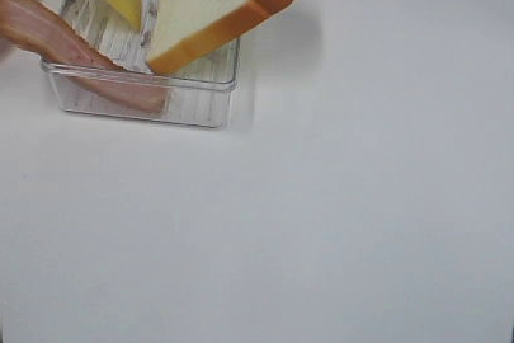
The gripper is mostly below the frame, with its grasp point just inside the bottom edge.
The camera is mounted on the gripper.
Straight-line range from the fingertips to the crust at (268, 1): 34.0 cm.
